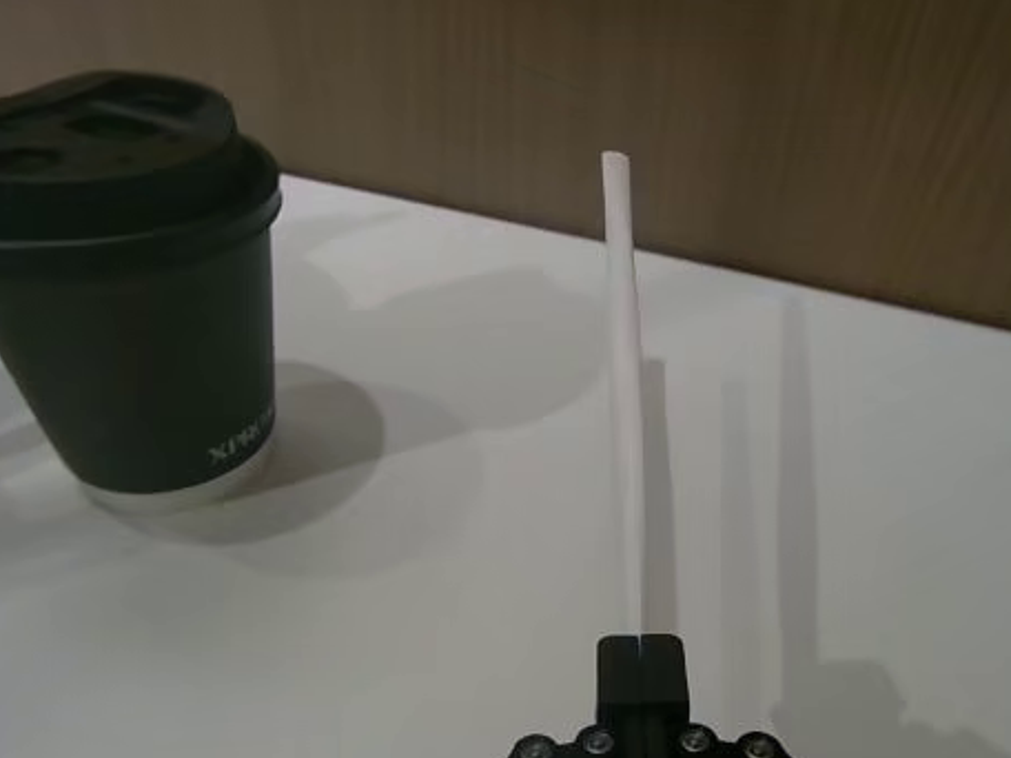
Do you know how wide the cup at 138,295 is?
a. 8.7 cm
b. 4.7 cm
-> a
